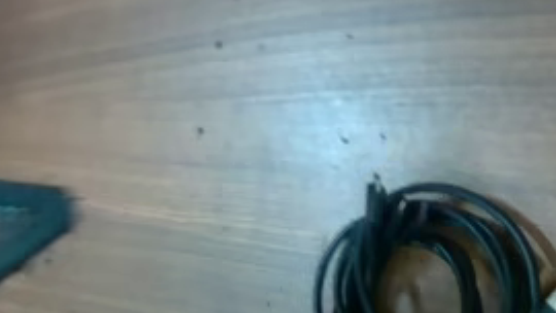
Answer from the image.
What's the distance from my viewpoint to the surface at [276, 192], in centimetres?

The range from the camera to the surface at [276, 192] is 47.0 centimetres.

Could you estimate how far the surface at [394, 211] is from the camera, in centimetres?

Measured from the camera, the surface at [394, 211] is 38.2 centimetres away.

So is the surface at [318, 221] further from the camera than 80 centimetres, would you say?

no

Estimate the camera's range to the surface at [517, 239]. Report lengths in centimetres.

The distance between the lens and the surface at [517, 239] is 33.7 centimetres.

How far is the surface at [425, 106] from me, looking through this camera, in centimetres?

The surface at [425, 106] appears at a camera distance of 40.7 centimetres.

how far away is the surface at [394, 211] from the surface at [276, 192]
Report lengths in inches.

The straight-line distance between the surface at [276, 192] and the surface at [394, 211] is 4.4 inches.

